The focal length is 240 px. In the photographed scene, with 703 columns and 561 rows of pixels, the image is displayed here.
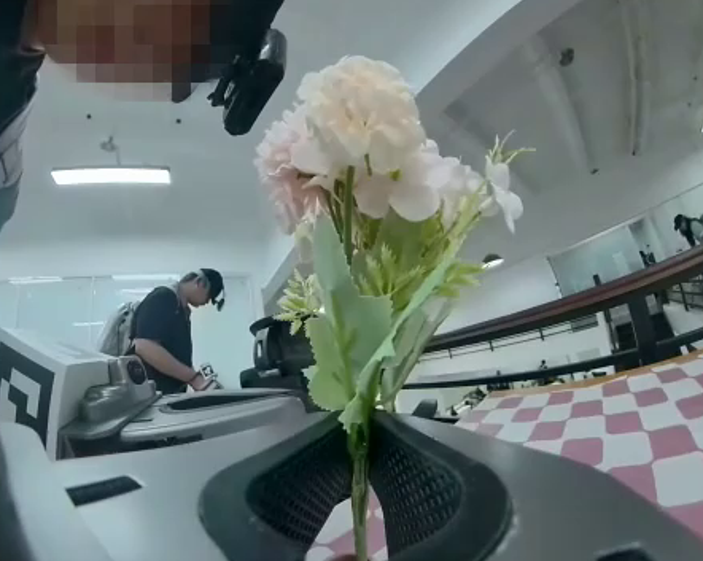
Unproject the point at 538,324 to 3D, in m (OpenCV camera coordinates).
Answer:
(0.624, 0.143, 0.669)

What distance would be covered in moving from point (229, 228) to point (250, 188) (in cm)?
64.5

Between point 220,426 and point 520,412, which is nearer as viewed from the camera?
point 220,426

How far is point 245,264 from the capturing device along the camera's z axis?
328.8 cm

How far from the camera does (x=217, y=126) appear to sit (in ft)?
7.560

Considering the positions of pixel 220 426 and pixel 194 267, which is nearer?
pixel 220 426

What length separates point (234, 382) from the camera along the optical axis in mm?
2745

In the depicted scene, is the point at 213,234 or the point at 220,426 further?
the point at 213,234

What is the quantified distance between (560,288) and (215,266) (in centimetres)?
598.2

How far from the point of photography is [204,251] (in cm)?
303.3

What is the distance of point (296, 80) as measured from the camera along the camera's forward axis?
6.930 ft

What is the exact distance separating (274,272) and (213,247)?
1.064m

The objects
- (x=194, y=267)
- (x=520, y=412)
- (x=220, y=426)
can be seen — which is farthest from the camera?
(x=194, y=267)

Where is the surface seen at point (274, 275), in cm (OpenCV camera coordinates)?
(-96.1, -6.4, 292.5)

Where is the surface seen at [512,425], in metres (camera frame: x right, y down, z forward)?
(0.356, 0.318, 0.415)

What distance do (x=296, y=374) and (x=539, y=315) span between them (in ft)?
2.591

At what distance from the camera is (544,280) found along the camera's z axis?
159.33 inches

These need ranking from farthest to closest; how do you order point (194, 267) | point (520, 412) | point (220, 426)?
point (194, 267) → point (520, 412) → point (220, 426)

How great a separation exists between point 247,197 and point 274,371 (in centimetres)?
333.0

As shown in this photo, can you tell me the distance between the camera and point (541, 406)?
1.456 feet

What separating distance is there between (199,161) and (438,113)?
9.289 feet

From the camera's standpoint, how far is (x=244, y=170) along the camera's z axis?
9.590 ft

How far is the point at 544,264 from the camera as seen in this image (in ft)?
13.278
